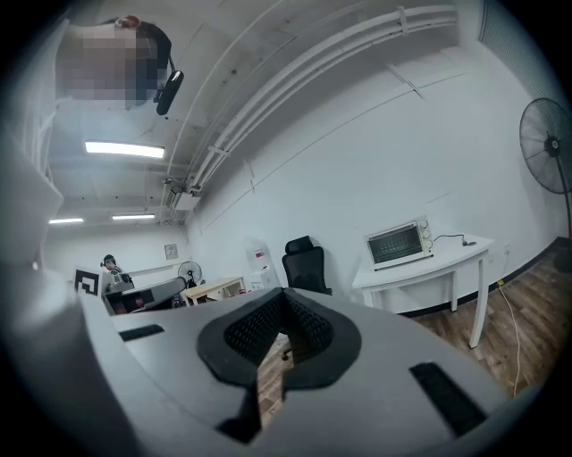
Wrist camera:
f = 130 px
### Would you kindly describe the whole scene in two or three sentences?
This is a wide fisheye view of a room with white walls, exposed ceiling pipes and bright strip lights, with dark gripper parts in the foreground. On the right, a toaster oven sits on a white table near a standing fan, and a black office chair is by the wall. Farther back on the left are another fan, a wooden desk and a person, while someone with a blurred-out face appears at the upper left.

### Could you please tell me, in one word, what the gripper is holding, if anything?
Nothing

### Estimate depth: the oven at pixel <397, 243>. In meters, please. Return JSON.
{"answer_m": 0.7}

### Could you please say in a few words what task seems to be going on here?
Unclear; no object is visibly being handled

